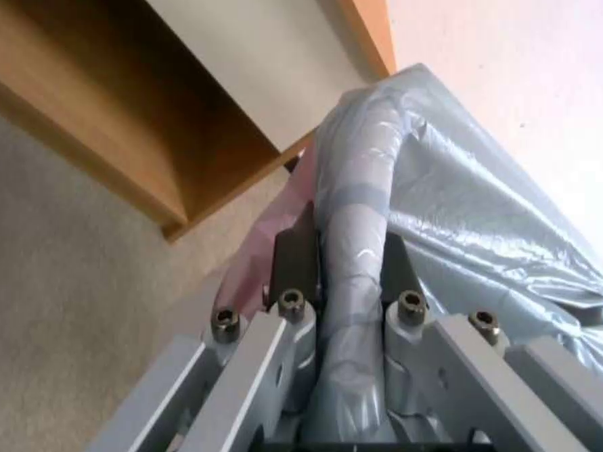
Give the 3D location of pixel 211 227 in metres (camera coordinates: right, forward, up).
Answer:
(-0.185, 0.681, -0.001)

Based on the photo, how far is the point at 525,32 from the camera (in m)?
0.660

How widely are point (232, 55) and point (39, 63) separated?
0.275 metres

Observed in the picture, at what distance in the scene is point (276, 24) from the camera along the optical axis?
31.3cm

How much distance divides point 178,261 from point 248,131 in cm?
23.0

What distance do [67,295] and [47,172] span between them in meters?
0.131

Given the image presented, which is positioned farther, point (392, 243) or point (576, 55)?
point (576, 55)

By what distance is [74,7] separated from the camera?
470 millimetres

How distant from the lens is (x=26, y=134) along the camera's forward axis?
17.48 inches

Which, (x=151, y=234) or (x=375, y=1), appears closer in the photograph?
(x=375, y=1)

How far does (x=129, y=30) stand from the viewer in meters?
0.540

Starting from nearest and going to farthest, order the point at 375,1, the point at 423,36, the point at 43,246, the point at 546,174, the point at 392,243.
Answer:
the point at 392,243
the point at 375,1
the point at 43,246
the point at 423,36
the point at 546,174

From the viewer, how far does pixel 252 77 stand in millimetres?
356

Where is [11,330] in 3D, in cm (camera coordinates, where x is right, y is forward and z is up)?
(-34.1, 38.9, -9.2)

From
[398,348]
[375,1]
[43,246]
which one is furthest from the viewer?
[43,246]

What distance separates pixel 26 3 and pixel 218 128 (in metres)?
0.275

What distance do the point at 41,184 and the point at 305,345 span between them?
50.6cm

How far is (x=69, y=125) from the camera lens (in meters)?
0.431

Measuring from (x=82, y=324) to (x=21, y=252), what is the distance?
9.9cm

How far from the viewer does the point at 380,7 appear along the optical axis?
38.0 centimetres

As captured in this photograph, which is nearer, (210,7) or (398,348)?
(398,348)

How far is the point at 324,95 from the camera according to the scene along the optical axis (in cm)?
36.2

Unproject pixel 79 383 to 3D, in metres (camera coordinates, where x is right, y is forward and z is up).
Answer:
(-0.288, 0.429, -0.153)
